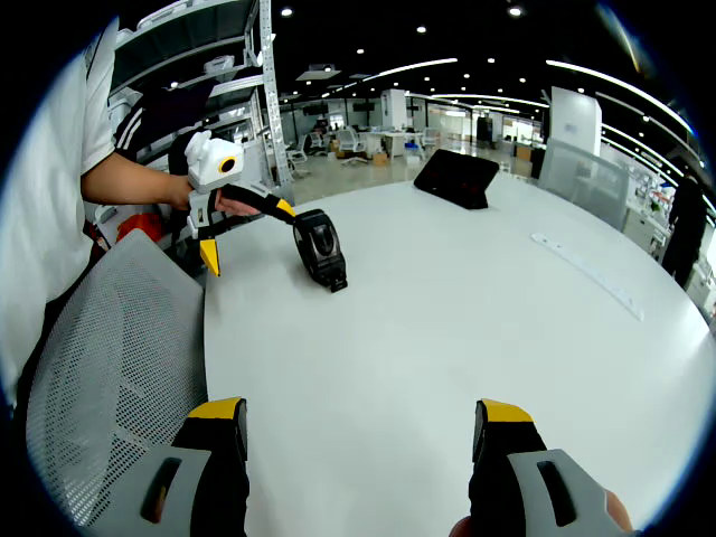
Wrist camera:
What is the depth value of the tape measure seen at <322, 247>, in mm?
282

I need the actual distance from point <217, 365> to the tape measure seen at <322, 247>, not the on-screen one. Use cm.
18.6

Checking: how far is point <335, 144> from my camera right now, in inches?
170.3

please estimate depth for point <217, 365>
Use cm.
21.7

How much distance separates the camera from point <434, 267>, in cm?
32.1

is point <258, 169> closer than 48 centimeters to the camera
No.

